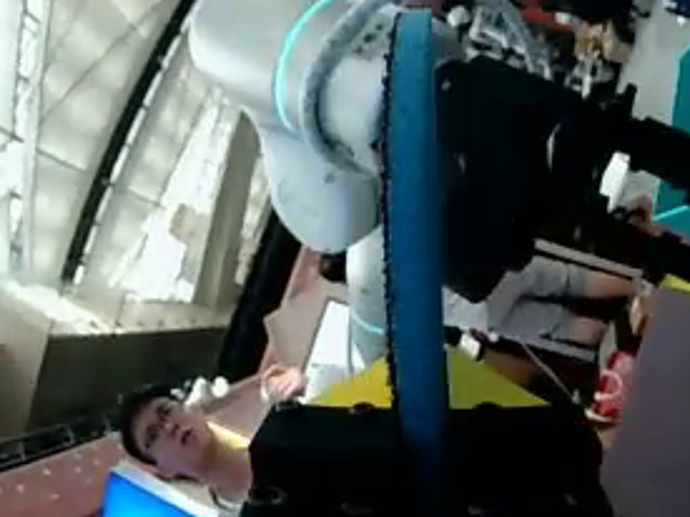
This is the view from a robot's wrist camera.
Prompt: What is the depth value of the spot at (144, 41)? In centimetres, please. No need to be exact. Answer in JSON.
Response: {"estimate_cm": 564}

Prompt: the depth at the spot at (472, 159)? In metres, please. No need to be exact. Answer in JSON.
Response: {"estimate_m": 0.25}

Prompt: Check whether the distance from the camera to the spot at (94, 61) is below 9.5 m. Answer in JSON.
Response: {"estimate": true}

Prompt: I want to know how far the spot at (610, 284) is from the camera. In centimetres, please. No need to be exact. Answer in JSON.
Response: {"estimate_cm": 235}

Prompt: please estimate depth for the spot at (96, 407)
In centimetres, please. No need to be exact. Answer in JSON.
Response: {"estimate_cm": 544}

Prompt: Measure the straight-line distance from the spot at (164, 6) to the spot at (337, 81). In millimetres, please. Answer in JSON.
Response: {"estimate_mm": 6554}

